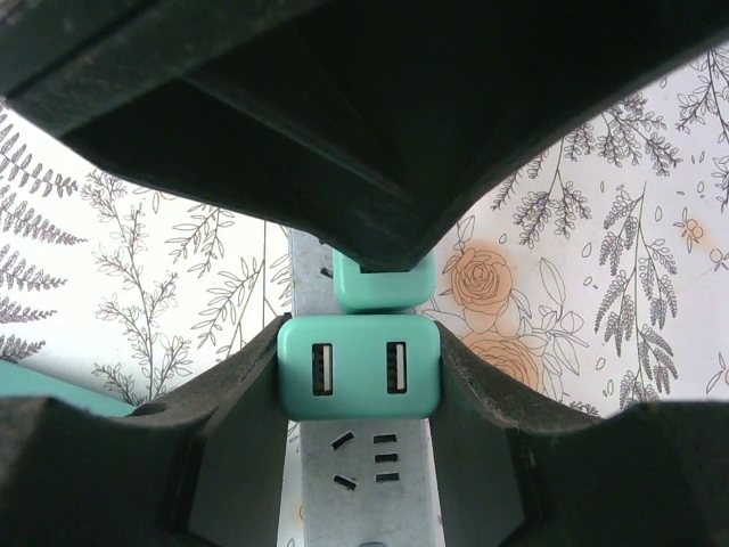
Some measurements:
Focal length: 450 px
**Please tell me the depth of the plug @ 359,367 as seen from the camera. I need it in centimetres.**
approximately 10.9 centimetres

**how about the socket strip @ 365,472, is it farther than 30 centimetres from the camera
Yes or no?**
no

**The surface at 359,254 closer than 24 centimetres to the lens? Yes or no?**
yes

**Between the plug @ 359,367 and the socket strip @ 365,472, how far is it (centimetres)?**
approximately 6.0 centimetres

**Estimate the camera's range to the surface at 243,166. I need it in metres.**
approximately 0.071 metres

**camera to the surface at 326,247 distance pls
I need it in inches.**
approximately 6.2 inches

